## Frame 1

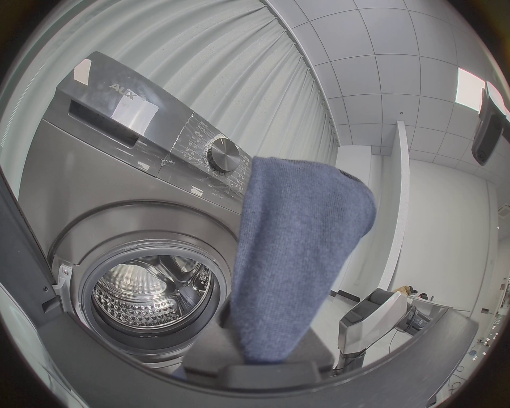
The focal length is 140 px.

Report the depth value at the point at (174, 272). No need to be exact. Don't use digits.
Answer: forty-nine centimetres
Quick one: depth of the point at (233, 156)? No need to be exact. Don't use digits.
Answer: twenty-four centimetres
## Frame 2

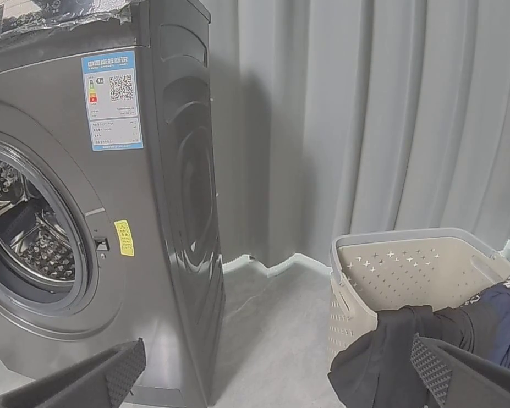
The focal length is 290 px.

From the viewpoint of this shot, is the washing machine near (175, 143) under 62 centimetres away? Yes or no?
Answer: yes
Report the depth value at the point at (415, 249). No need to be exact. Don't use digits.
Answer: sixty-three centimetres
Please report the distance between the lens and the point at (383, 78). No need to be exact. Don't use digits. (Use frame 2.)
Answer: eighty centimetres
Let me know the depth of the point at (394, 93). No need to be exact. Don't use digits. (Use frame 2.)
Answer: eighty centimetres
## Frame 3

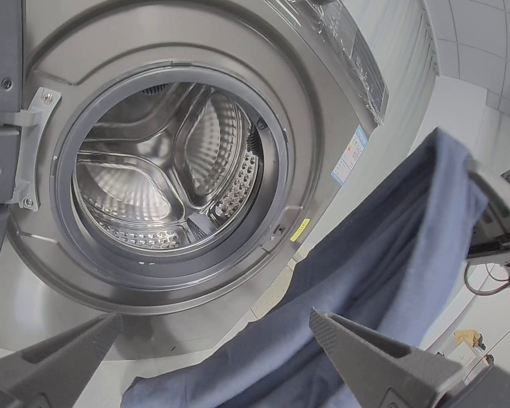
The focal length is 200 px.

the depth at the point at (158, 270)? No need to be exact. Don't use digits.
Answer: thirty centimetres
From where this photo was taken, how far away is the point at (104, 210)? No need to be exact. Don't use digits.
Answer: forty-one centimetres
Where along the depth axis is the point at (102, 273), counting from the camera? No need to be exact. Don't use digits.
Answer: twenty-one centimetres
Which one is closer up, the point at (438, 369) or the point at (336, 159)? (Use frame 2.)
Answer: the point at (438, 369)
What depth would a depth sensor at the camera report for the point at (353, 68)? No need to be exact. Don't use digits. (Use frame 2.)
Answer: seventy-five centimetres
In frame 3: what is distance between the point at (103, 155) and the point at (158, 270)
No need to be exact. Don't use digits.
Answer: thirty-one centimetres
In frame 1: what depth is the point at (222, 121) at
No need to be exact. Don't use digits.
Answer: seventy-eight centimetres
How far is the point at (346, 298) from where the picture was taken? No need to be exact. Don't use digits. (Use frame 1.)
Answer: one hundred eighty-two centimetres
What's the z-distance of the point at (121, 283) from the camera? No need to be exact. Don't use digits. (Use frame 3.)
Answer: twenty-four centimetres
